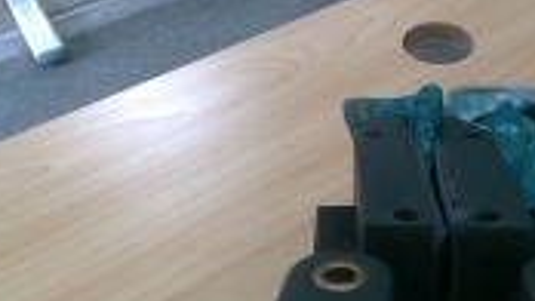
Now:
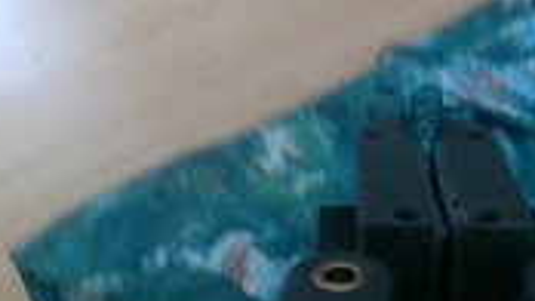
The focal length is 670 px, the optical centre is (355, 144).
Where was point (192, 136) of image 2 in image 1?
out of view
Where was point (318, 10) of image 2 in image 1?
out of view
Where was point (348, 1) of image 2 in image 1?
out of view
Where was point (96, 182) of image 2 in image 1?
out of view
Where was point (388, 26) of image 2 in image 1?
out of view
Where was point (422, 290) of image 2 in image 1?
on the gripper
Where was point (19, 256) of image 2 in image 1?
out of view
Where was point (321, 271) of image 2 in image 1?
on the gripper
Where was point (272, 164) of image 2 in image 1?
out of view
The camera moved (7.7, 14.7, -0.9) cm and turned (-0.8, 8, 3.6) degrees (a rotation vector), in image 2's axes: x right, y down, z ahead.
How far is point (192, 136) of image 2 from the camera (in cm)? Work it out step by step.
In image 1: out of view, so can't triangulate
Depth ≈ 24.9 cm
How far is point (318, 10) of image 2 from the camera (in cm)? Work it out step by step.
In image 1: out of view, so can't triangulate
Depth ≈ 31.1 cm
